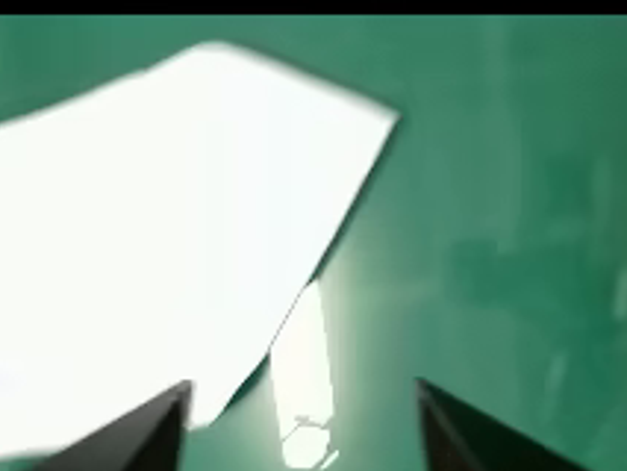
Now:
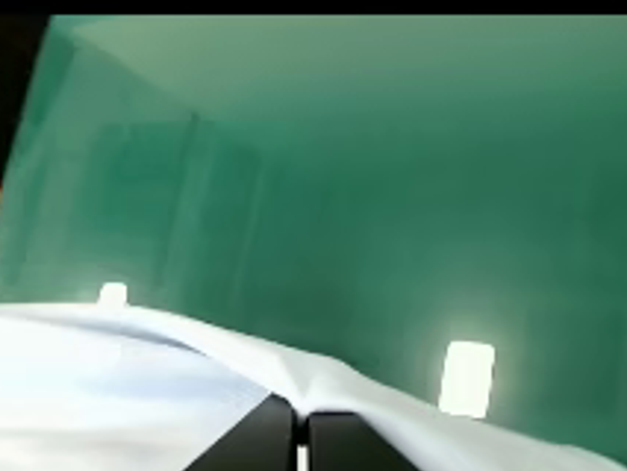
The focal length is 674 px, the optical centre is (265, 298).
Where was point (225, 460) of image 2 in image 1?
on the gripper
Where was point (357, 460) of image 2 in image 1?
on the gripper
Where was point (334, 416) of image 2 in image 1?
on the gripper
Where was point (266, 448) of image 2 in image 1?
on the gripper
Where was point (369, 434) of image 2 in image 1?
on the gripper
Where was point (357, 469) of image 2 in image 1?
on the gripper
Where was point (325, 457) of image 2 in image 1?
on the gripper
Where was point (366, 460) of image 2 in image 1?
on the gripper
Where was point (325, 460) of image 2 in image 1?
on the gripper
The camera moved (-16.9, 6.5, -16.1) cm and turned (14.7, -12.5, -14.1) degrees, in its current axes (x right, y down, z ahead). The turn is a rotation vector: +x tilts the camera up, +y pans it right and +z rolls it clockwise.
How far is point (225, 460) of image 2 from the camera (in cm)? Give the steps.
In image 1: it moves with the camera, so can't triangulate
Estimated depth ≈ 12.0 cm
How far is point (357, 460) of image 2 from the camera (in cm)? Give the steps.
In image 1: it moves with the camera, so can't triangulate
Estimated depth ≈ 12.3 cm
